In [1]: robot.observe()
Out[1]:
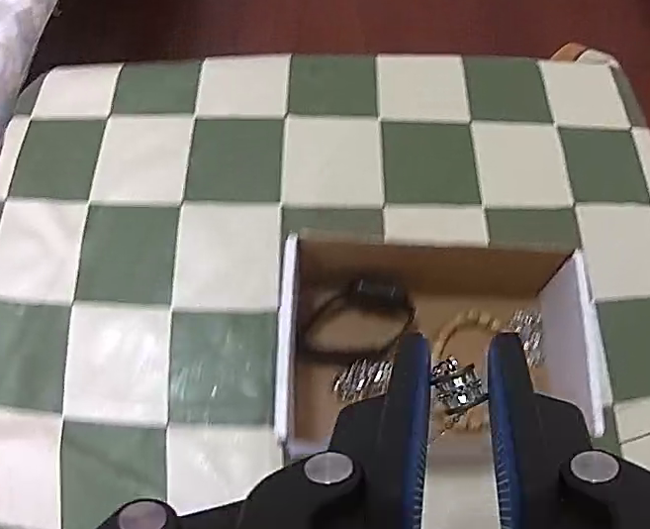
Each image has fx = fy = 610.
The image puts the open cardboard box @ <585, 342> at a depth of 33.9 cm.
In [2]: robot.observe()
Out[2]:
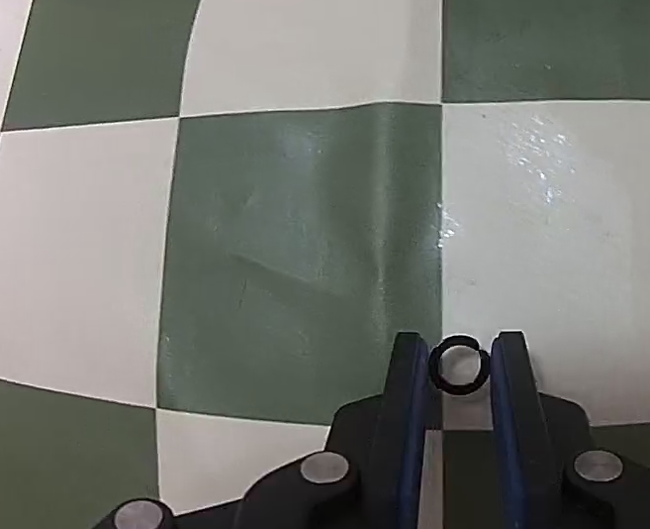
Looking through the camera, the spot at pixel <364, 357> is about 14.6 cm away.
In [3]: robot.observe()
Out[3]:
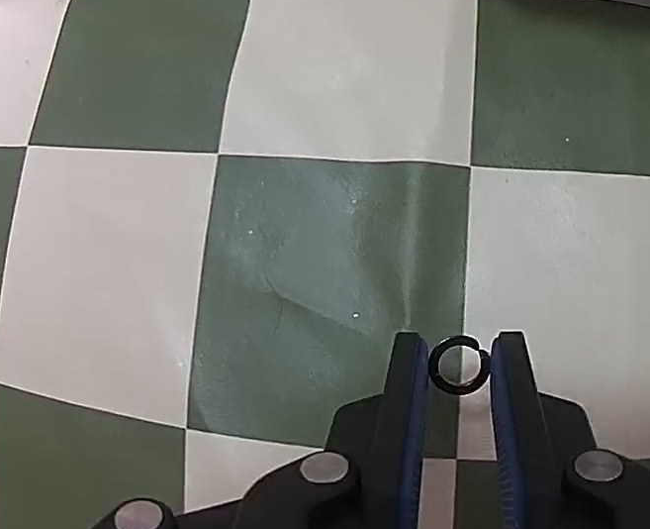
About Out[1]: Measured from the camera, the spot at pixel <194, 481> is 37.0 cm away.
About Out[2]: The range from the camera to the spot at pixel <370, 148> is 15.3 cm.
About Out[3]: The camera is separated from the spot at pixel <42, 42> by 20.4 cm.
